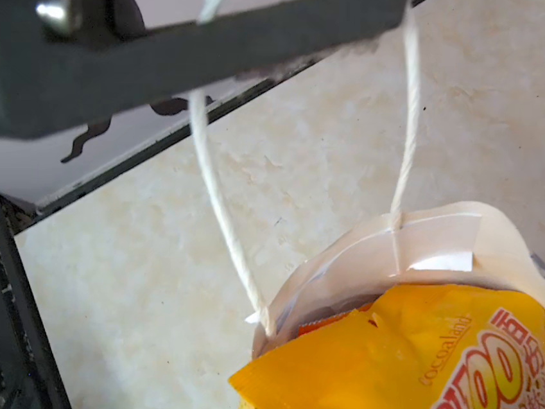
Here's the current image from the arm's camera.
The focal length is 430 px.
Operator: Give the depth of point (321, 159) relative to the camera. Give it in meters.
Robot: 0.481 m.
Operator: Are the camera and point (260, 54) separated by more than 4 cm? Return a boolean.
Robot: True
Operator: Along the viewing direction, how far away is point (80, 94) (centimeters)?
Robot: 8.5 cm.
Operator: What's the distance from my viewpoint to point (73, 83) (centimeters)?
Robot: 8.4 cm.
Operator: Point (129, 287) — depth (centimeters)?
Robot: 46.8 cm.
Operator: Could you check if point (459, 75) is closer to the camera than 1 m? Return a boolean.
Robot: True
